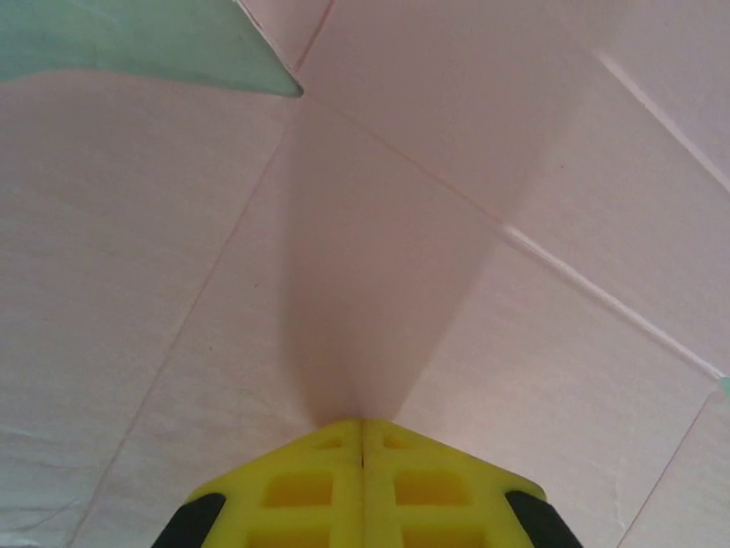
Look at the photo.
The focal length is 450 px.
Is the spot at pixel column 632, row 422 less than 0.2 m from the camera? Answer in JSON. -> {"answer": true}
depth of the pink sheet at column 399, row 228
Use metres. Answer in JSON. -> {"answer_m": 0.087}
